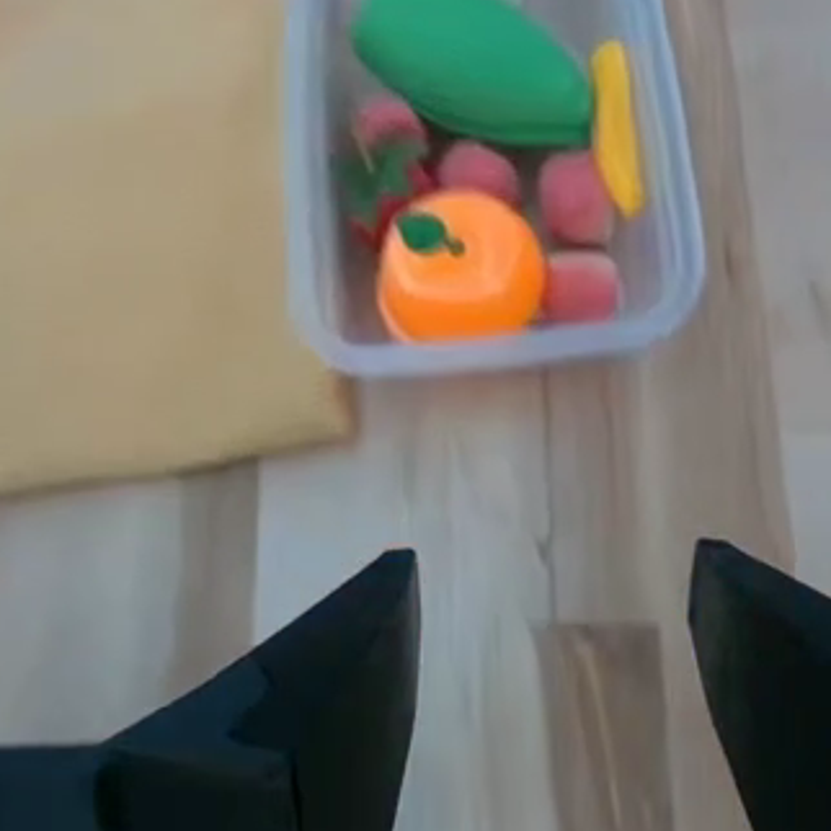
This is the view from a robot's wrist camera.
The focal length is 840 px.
the small pink toy fruit at [576, 207] width: 23 mm
measured distance the pink berry at [581, 272] to the container at [594, 1]: 134 mm
range the green ridged vegetable at [460, 55] to the small pink toy fruit at [576, 207]: 64 mm
